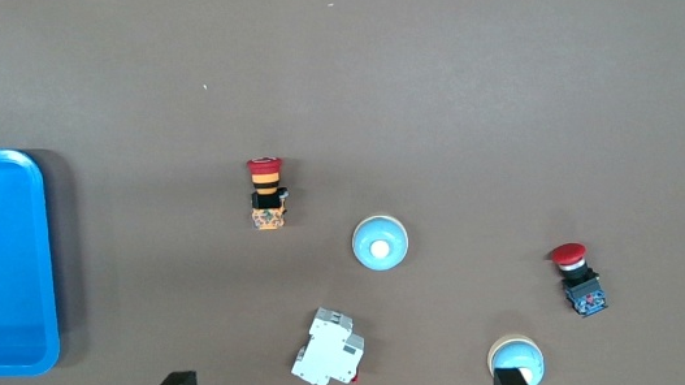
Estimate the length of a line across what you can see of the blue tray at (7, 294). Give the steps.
Real size ≈ 26.2 cm
Edges: (9, 151), (9, 375)
Size in the image = 375 − 151 = 224 px
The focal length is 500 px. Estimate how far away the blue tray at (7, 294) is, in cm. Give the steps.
Distance = focal length × real size / size in the image = 500 × 26.2 / 224 = 58.5 cm
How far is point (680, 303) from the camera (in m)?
0.59
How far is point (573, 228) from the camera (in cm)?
58.2
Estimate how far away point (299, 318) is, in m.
0.60
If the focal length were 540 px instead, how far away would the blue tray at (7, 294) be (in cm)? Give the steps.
Distance = focal length × real size / size in the image = 540 × 26.2 / 224 = 63.2 cm
